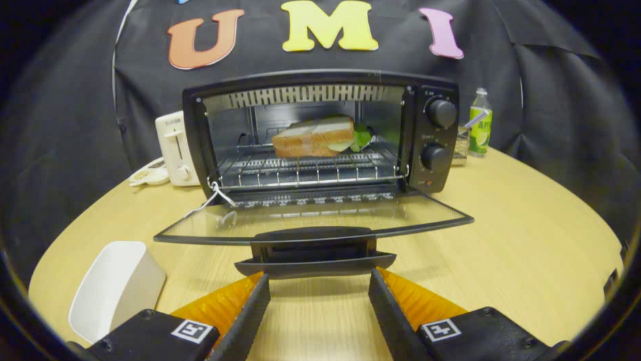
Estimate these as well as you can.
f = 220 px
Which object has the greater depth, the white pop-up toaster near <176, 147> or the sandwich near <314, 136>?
The white pop-up toaster
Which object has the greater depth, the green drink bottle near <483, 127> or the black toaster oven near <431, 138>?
The green drink bottle
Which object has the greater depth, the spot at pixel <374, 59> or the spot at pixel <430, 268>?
The spot at pixel <374, 59>
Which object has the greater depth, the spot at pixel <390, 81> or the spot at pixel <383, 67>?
The spot at pixel <383, 67>
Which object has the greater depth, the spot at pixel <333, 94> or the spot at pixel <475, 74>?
The spot at pixel <475, 74>
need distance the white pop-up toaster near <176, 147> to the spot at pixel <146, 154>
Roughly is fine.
~66 centimeters
